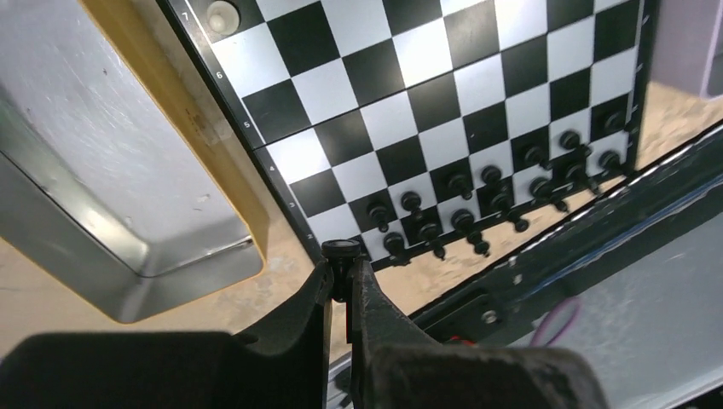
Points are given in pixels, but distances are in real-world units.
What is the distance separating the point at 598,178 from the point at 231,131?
0.290 meters

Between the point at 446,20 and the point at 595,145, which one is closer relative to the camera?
the point at 446,20

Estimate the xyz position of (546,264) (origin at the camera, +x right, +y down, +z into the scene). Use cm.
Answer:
(18.3, 5.7, 37.0)

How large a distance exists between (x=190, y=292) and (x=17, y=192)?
114 millimetres

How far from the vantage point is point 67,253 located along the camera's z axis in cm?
23.0

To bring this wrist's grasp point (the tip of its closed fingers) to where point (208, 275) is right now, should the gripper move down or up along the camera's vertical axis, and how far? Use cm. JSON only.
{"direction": "down", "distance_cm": 2.3}

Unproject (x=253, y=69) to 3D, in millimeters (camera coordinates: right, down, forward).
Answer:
(-64, -78, 205)

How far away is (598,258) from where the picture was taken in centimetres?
37.7

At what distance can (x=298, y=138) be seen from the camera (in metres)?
0.234

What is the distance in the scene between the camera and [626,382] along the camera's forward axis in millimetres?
555

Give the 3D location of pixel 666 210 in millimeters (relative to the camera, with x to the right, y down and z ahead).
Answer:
(296, 3, 358)

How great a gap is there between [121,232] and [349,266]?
21.1 cm

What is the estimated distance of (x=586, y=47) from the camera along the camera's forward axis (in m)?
0.237

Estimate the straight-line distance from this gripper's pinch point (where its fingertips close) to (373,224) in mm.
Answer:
136

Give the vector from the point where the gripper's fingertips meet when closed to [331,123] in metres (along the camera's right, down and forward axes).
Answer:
(-0.015, -0.079, 0.083)

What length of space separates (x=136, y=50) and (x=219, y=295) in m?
0.207

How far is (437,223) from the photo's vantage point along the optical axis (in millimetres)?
294

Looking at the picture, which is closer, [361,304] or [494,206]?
[361,304]

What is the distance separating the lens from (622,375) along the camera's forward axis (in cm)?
53.6

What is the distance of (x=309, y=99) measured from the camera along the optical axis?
0.221 meters

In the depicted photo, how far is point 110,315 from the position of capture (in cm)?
24.1

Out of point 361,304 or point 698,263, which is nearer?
point 361,304

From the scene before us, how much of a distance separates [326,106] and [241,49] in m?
0.057

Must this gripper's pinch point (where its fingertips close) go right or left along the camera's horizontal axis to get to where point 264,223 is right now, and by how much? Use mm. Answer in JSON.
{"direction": "left", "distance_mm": 66}

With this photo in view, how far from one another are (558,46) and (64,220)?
33.9 cm

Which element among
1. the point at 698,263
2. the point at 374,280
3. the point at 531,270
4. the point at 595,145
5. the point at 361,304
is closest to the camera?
the point at 361,304

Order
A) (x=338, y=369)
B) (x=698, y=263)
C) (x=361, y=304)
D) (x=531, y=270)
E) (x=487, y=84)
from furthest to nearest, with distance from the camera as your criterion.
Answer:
(x=698, y=263) > (x=531, y=270) > (x=487, y=84) > (x=361, y=304) > (x=338, y=369)
